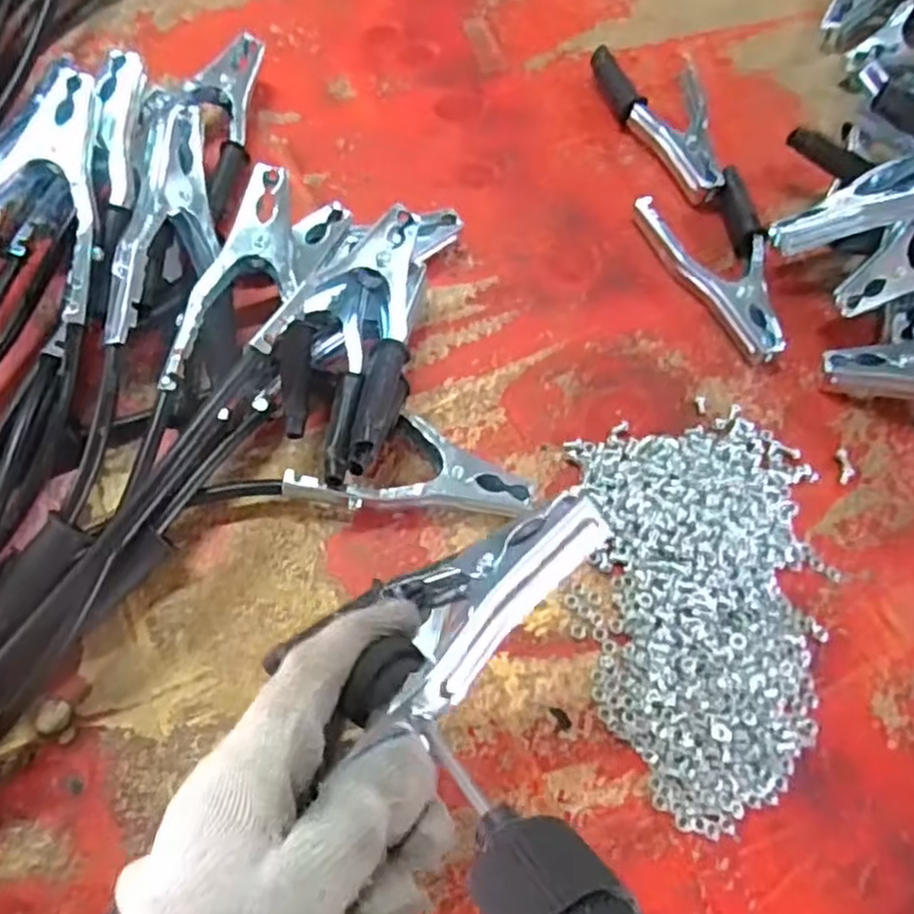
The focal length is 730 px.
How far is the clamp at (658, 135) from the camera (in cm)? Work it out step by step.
Edges: (600, 45), (725, 182)
True span ~ 13.8 cm
Span in the image = sqrt((725 - 600)**2 + (182 - 45)**2) = 185 px
Distance from the camera = focal length * true span / span in the image = 730 * 13.8 / 185 = 54.5 cm
